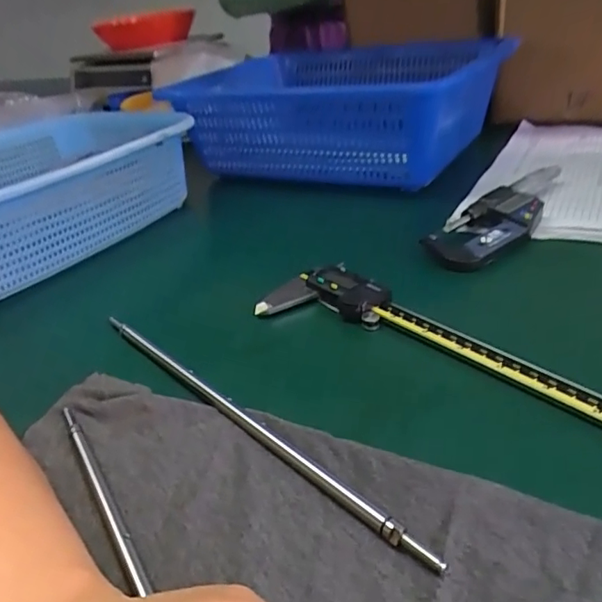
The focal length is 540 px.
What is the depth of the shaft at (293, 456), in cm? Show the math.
Endpoints: (117, 320), (444, 573)
Physical size ≈ 21.7 cm
Apparent size = √((444 - 117)² + (573 - 320)²) = 413 px
Depth = focal length × physical size / apparent size = 540 × 21.7 / 413 = 28.4 cm
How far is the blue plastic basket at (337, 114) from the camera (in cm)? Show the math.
Endpoints: (154, 91), (502, 61)
Physical size ≈ 41.1 cm
Apparent size = √((502 - 154)² + (91 - 61)²) = 349 px
Depth = focal length × physical size / apparent size = 540 × 41.1 / 349 = 63.6 cm
